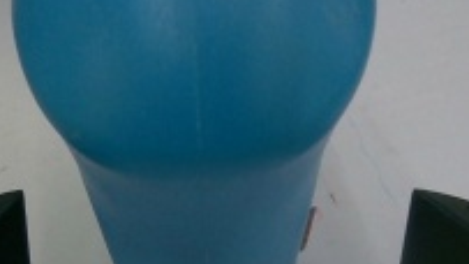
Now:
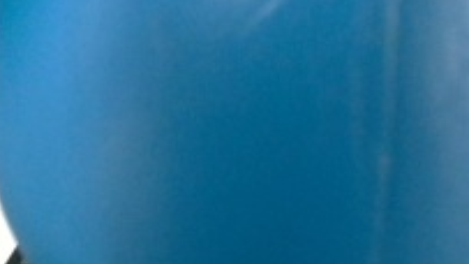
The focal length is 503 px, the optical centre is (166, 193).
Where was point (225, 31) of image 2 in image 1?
out of view
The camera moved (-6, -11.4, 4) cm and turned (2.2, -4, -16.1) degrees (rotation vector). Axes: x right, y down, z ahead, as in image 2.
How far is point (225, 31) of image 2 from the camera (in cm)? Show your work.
Same point in image 1: out of view, so can't triangulate
Estimated depth ~ 4.8 cm
